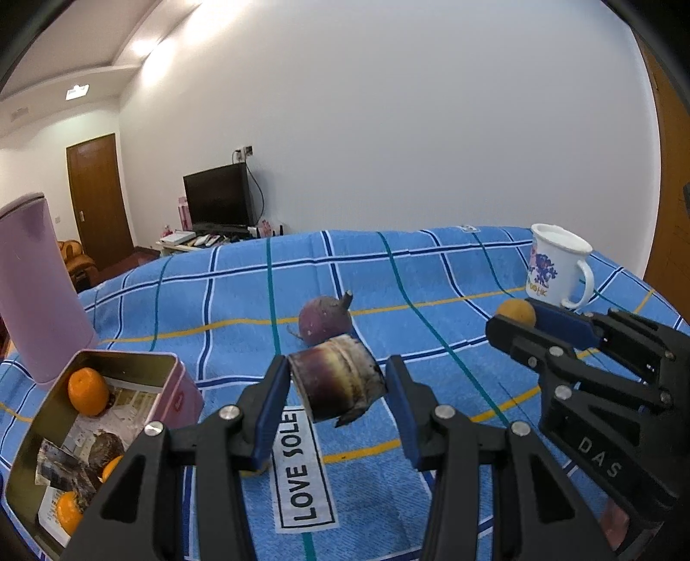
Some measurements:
* **deeper of the point at (x=312, y=207) and the point at (x=281, y=452):** point at (x=312, y=207)
* **relative depth the point at (x=196, y=154) wrt the point at (x=234, y=89) (metres):** 0.45
* **the point at (x=312, y=207) → the point at (x=234, y=89) length (metres):** 1.11
* **the point at (x=453, y=350) vs the point at (x=475, y=432) nearer:** point at (x=475, y=432)
